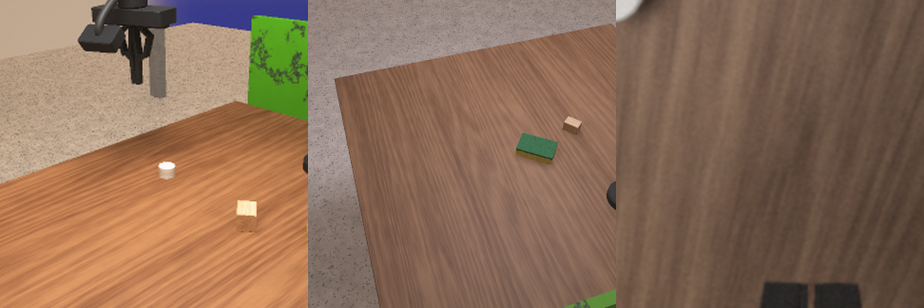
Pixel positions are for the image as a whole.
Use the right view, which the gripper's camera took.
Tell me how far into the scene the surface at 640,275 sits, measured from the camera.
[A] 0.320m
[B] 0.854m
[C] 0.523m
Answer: [A]
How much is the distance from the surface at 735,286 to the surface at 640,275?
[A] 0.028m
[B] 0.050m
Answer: [B]
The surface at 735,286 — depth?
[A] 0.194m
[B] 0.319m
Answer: [B]
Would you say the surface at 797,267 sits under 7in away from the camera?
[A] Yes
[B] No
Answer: [B]
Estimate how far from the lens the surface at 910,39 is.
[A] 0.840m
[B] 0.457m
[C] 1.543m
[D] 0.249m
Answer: [D]
